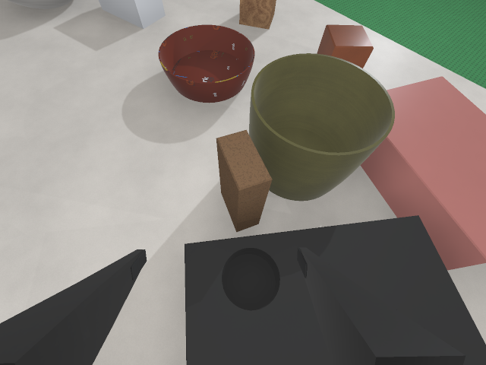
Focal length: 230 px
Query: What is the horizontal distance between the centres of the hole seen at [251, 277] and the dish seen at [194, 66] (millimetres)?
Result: 246
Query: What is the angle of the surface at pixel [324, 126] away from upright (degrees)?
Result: 8
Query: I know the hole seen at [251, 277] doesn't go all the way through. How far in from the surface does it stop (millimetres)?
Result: 18
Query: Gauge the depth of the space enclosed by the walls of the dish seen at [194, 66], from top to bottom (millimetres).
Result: 28
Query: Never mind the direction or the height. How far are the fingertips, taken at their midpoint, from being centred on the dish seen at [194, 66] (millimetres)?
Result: 236
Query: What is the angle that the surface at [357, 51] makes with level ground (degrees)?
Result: 87
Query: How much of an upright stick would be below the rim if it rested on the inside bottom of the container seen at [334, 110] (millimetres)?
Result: 79
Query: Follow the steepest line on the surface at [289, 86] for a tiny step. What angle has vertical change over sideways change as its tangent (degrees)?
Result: 88
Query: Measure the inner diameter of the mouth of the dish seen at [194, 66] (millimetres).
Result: 106
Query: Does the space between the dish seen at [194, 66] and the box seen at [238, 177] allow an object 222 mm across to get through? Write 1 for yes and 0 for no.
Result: 0
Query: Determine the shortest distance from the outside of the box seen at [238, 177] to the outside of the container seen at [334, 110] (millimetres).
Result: 11
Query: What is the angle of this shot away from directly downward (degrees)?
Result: 29
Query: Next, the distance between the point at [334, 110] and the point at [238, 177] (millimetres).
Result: 143
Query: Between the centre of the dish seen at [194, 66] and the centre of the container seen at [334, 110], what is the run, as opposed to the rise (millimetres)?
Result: 158
